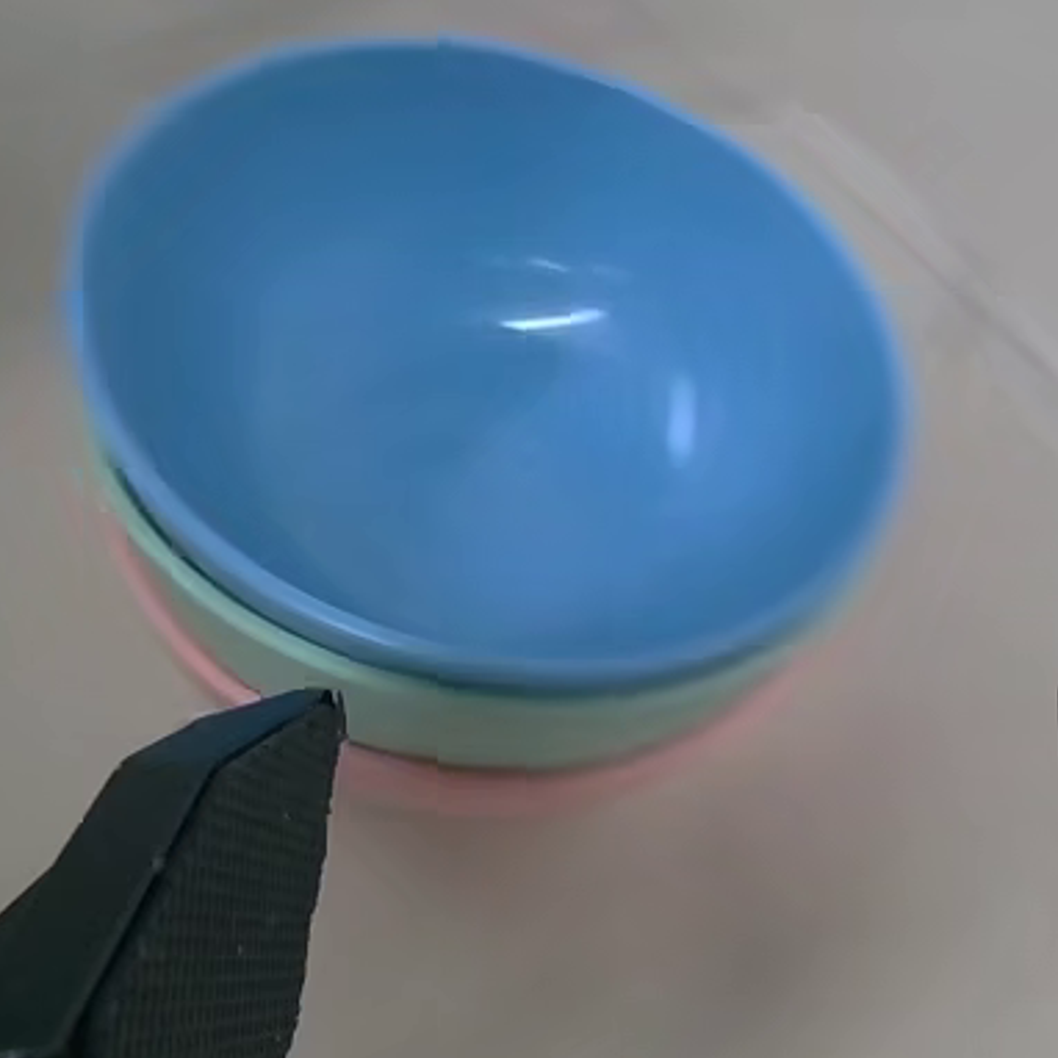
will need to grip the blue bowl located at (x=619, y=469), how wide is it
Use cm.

Close to 14.5 cm.

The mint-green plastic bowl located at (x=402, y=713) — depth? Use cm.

Roughly 17.1 cm.

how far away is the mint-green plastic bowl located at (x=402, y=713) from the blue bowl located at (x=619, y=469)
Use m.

Around 0.100 m.

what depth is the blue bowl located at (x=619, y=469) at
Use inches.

I'd say 9.9 in.

